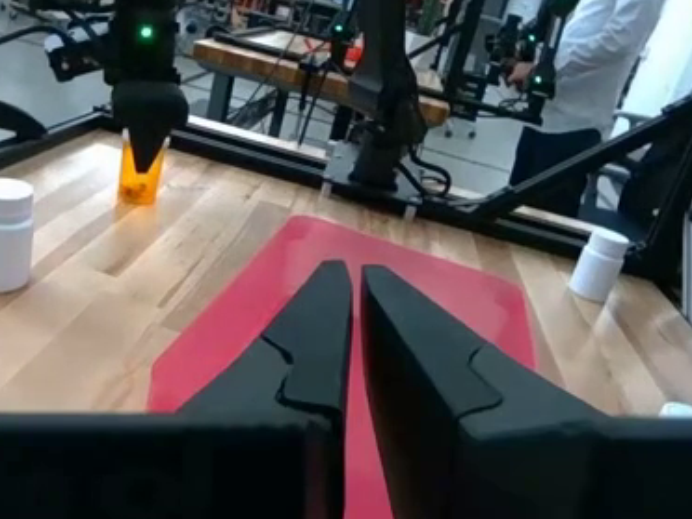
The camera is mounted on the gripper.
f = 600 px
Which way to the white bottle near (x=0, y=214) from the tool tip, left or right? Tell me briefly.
Left, I think.
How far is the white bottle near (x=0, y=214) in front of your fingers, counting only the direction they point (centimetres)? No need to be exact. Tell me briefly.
I'd say 26 cm.
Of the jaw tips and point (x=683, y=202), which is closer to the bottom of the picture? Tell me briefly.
The jaw tips are nearer the bottom of the picture than point (x=683, y=202).
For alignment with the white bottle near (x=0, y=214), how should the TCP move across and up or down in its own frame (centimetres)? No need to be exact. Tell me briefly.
Move 21 cm left and 9 cm down.
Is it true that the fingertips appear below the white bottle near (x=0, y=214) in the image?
Yes.
